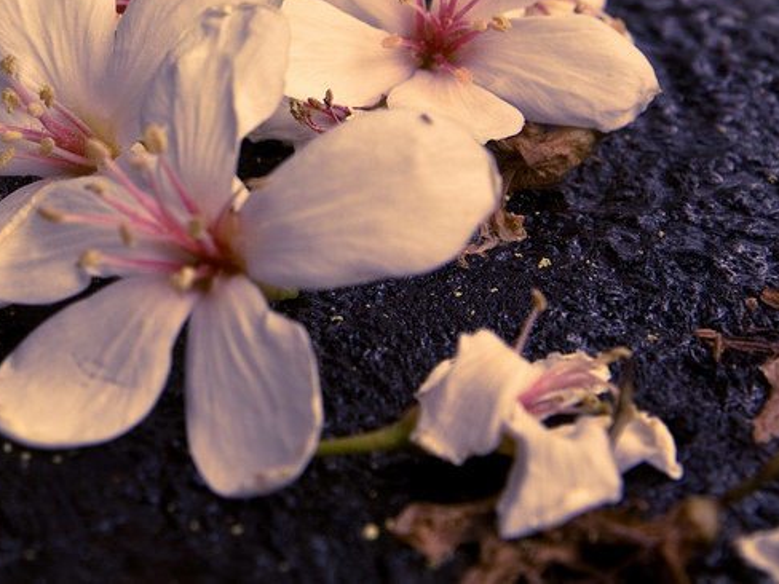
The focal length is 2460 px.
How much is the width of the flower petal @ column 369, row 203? 1.3 centimetres.
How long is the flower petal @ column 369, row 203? 2.1 centimetres.
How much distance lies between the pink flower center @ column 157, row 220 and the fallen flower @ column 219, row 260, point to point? 0.6 centimetres.
